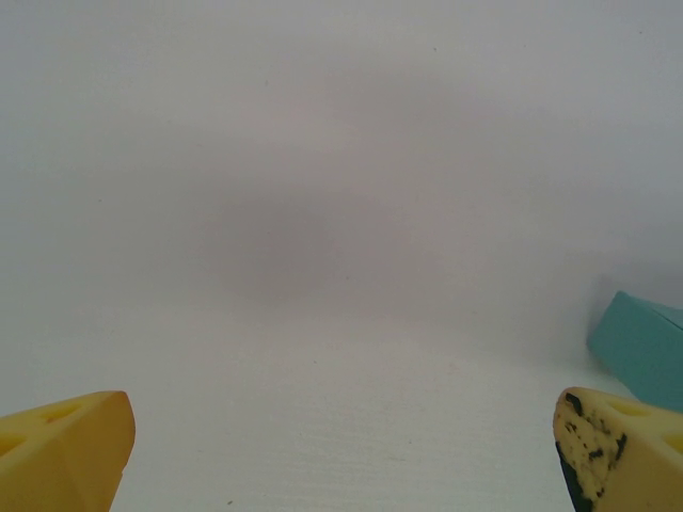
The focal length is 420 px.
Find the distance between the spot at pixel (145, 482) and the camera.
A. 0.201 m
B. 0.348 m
A. 0.201 m
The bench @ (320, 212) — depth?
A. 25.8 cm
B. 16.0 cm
A. 25.8 cm
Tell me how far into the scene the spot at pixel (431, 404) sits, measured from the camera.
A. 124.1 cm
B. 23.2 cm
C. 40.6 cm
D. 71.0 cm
B. 23.2 cm
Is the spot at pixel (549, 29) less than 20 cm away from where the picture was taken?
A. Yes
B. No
B. No
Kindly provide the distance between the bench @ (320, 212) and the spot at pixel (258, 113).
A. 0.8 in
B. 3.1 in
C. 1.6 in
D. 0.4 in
B. 3.1 in
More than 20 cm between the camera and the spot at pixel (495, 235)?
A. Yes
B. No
A. Yes
